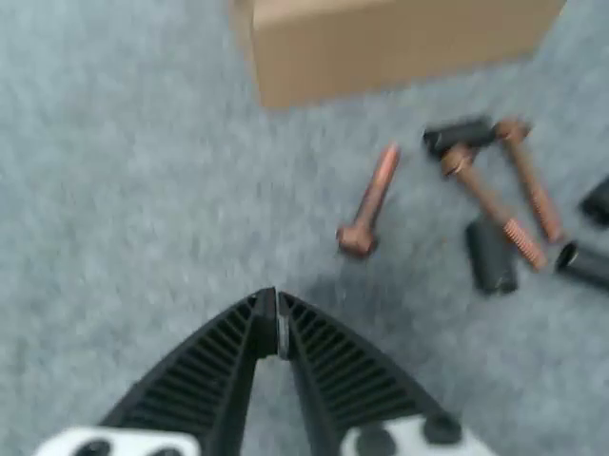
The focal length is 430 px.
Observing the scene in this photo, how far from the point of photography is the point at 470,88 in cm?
20.8

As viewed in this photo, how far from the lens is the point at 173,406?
0.277 feet

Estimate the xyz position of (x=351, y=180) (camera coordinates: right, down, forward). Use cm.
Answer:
(2.4, -1.8, 18.4)

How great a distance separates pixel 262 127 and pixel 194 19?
62 mm

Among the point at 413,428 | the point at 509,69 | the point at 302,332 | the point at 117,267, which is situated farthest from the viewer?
the point at 509,69

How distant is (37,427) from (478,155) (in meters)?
0.20

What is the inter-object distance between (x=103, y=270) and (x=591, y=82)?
24.6cm

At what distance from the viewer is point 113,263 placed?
159 mm

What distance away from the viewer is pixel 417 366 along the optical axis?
164mm

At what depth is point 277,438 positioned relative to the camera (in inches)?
5.92

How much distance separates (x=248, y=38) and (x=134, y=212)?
0.292ft

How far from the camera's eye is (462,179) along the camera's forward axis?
190mm

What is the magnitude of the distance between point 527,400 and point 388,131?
0.401 feet

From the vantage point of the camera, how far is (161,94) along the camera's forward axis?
183 mm

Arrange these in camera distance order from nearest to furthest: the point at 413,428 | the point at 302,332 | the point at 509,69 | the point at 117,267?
the point at 413,428 → the point at 302,332 → the point at 117,267 → the point at 509,69

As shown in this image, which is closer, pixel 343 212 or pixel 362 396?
pixel 362 396

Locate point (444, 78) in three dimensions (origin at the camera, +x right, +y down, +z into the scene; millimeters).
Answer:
(71, -69, 208)

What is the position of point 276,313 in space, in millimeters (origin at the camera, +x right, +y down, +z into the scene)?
(-5, 24, 116)

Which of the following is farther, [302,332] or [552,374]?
[552,374]

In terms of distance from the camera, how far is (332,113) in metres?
0.19

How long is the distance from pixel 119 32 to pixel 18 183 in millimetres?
78

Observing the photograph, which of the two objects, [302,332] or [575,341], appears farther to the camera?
[575,341]

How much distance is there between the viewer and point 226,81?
189 mm
